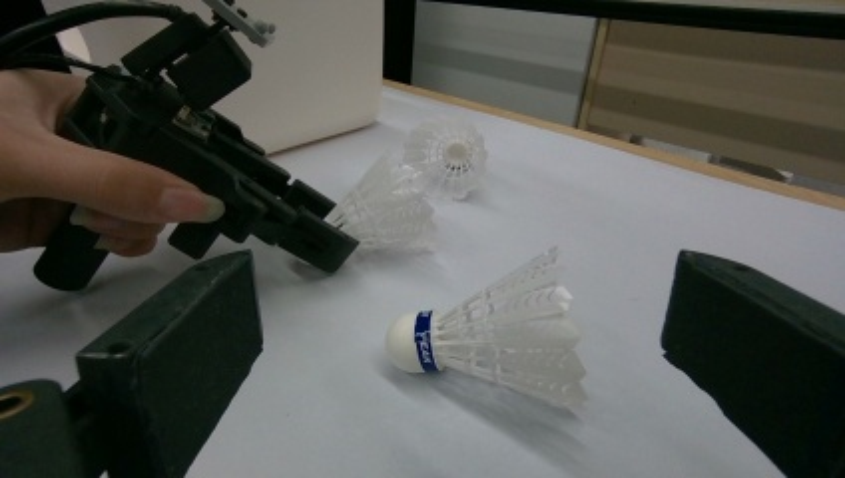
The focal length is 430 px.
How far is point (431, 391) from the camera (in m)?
0.18
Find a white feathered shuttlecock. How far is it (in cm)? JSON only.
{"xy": [445, 144], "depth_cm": 32.5}
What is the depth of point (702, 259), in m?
0.08
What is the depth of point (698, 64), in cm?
121.3
